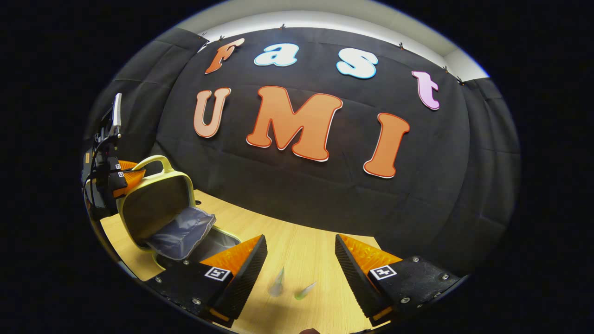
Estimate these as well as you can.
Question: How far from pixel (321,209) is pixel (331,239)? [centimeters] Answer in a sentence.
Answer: The distance of pixel (331,239) from pixel (321,209) is about 17.3 cm.

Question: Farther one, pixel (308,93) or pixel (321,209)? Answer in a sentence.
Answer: Comparing how far pixel (308,93) and pixel (321,209) are from the camera, the farther is pixel (321,209).

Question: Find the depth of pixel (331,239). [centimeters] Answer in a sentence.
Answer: Pixel (331,239) lies at roughly 61.2 cm from the camera.

